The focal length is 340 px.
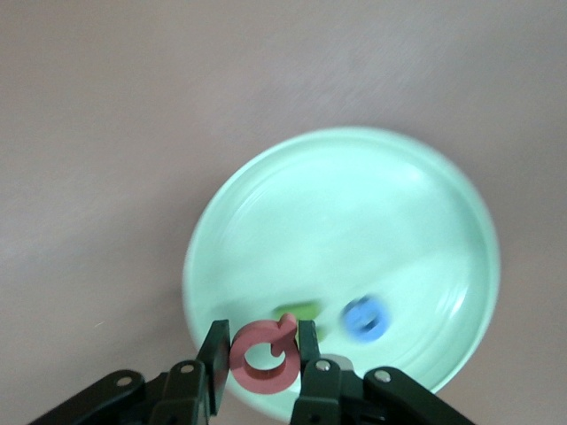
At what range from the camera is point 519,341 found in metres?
0.25

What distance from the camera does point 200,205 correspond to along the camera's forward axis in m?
0.23

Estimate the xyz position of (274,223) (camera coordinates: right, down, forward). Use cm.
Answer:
(-0.8, 0.6, 23.0)

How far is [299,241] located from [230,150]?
7.5 cm

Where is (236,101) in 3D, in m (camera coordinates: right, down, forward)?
(-0.031, -0.073, 0.221)

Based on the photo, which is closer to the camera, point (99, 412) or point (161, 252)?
point (99, 412)

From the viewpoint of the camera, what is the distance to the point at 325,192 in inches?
8.92

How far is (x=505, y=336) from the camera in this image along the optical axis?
25.0 centimetres

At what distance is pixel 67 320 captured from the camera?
246 mm

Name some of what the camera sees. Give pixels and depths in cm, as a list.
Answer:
- pale green plate [354, 204]: 22.8 cm

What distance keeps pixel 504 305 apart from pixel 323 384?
0.20 metres

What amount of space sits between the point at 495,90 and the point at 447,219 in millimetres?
89

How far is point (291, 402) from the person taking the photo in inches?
9.31

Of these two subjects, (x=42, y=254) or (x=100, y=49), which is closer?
(x=100, y=49)

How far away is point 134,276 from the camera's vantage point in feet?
0.79

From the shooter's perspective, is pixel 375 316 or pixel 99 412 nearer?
pixel 99 412

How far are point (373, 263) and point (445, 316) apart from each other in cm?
6.3

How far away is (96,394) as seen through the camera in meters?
0.10
